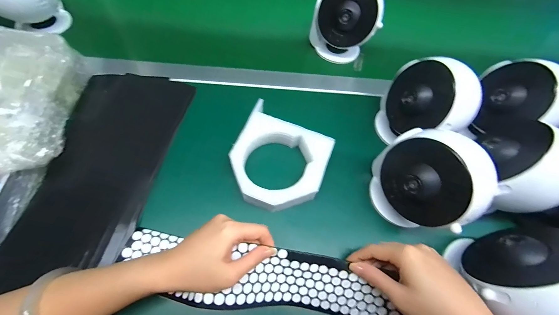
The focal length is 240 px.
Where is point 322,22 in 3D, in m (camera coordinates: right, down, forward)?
(0.073, -0.230, 0.413)

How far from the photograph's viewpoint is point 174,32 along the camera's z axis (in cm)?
82.9

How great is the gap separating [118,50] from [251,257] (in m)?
0.939

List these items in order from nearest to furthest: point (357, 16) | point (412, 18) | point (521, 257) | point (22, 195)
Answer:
point (521, 257) → point (22, 195) → point (357, 16) → point (412, 18)

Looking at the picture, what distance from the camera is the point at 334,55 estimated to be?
0.474 metres

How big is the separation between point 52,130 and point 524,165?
536 millimetres

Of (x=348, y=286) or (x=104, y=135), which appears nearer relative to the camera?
(x=348, y=286)

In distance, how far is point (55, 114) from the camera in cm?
29.9

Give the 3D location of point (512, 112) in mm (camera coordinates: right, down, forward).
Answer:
(307, -59, 318)

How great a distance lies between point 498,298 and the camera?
0.697 feet

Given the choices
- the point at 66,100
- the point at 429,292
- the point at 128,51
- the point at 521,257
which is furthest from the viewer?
the point at 128,51

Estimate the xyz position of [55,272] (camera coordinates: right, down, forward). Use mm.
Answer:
(-208, 107, 225)

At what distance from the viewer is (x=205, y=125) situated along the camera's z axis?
0.387 metres

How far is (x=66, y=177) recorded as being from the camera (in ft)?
1.059

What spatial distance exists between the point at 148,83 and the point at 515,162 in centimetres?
50.6

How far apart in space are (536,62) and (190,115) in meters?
0.474

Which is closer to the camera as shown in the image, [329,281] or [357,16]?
[329,281]

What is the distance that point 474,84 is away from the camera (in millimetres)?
288

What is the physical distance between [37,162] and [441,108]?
0.482 meters

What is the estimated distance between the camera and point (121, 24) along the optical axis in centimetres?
80.3

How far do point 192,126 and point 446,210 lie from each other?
0.347 meters

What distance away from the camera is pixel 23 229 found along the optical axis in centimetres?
28.2

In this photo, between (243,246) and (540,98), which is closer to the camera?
(243,246)
